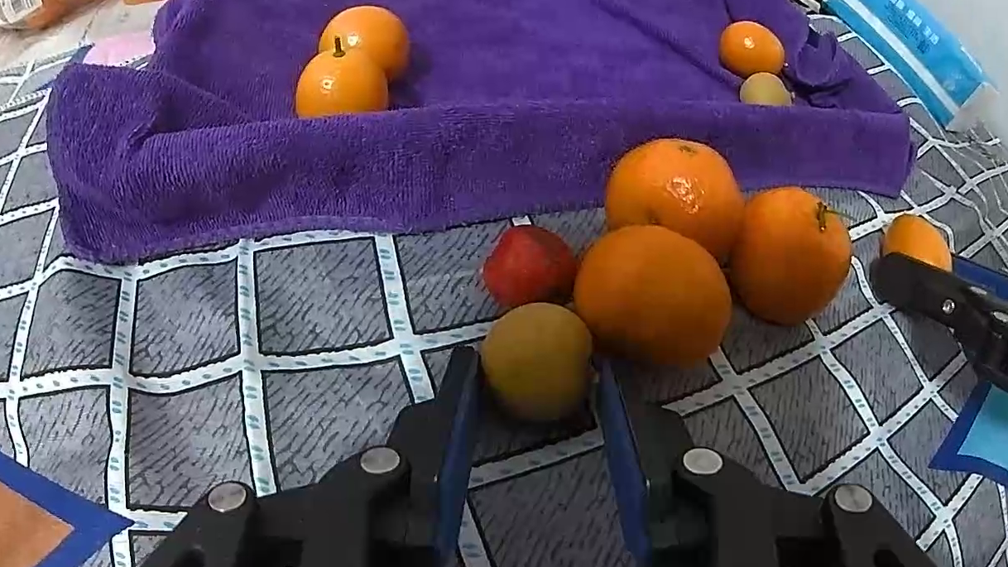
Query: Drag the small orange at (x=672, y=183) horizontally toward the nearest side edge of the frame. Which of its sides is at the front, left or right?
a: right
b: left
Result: a
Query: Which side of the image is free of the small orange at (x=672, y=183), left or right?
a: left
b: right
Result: a
